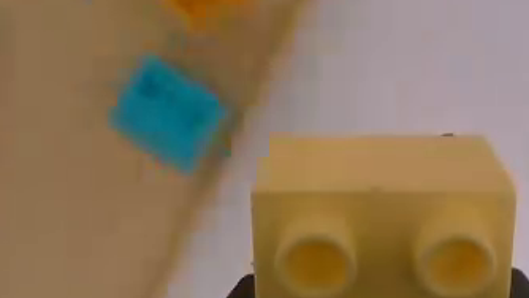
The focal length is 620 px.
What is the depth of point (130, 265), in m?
0.231
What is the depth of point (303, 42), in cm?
23.8
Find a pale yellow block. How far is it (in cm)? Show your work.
Position in the image: (385, 232)
Edge pixels: (258, 288), (509, 285)
Apparent span = sqrt((509 - 258)^2 + (288 - 285)^2) = 251 px
True span ≈ 3.4 cm
Depth = focal length * true span / apparent span = 620 * 3.4 / 251 = 8.4 cm
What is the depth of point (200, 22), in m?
0.214
